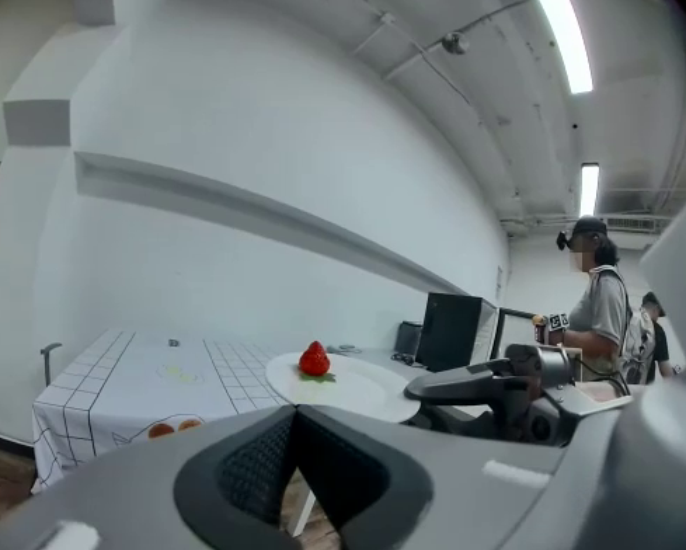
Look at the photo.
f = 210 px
Input: Next, the distance between the surface at <477, 300> and the table at <155, 368>.
Output: 53.6 inches
Input: I'd like the distance from the camera to the table at <155, 368>.
Output: 16.4 inches
Input: which one closer to camera, the surface at <243, 117> or the surface at <441, 326>?
Output: the surface at <243, 117>
Input: Of the surface at <477, 300> and the surface at <136, 260>, is the latter farther from the camera?
Output: nope
Input: For this image, determine the depth of the surface at <337, 265>.
Output: 48.1 inches
Input: Report the depth value at the surface at <219, 414>.
Output: 13.4 inches
